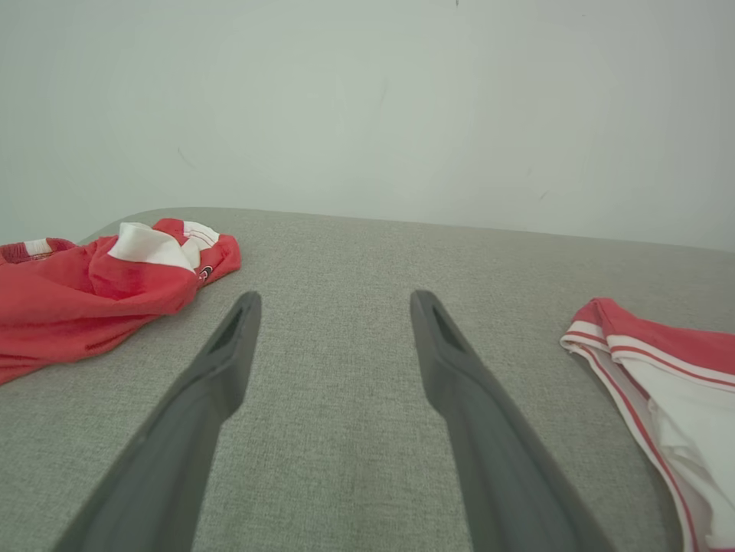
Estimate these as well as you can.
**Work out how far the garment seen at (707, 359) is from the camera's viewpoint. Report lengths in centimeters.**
about 24.8cm

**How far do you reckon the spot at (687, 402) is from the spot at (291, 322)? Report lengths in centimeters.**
about 24.9cm

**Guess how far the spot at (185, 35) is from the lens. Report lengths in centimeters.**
about 50.1cm

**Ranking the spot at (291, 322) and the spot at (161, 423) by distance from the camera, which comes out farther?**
the spot at (291, 322)

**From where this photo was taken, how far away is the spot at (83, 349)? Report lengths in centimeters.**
about 20.8cm

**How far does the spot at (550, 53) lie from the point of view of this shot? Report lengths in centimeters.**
about 51.7cm

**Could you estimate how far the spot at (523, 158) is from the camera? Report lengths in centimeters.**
about 58.0cm

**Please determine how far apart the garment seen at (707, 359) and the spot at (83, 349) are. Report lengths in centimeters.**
about 39.7cm

